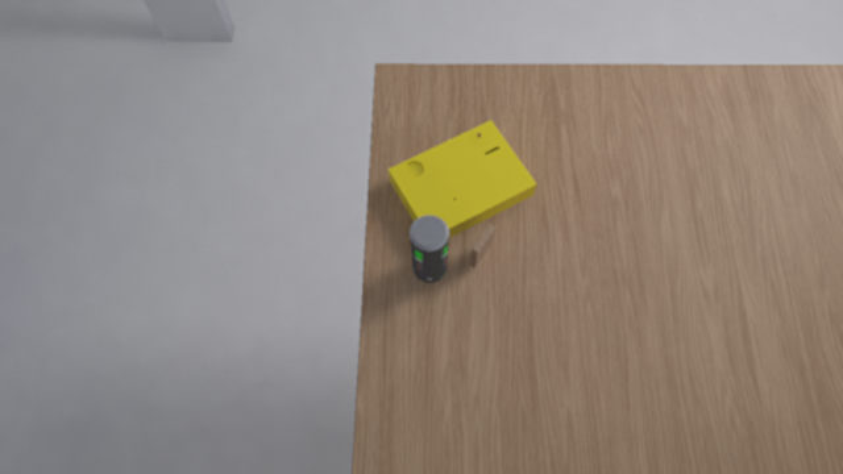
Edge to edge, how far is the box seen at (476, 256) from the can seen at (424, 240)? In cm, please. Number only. 3.4
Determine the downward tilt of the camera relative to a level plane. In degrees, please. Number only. 66
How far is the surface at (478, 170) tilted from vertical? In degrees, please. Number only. 90
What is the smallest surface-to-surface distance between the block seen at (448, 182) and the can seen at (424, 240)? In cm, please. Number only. 0.6
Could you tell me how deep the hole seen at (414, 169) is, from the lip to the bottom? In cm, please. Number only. 0.6
